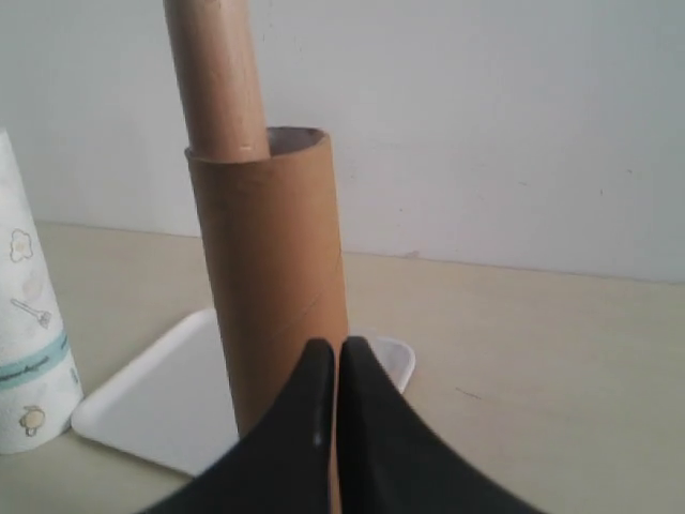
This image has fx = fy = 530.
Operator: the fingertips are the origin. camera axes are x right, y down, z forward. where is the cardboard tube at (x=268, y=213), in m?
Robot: [-0.022, -0.039, 0.045]
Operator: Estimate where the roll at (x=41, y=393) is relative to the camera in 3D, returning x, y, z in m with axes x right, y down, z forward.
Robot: [-0.243, 0.128, 0.431]
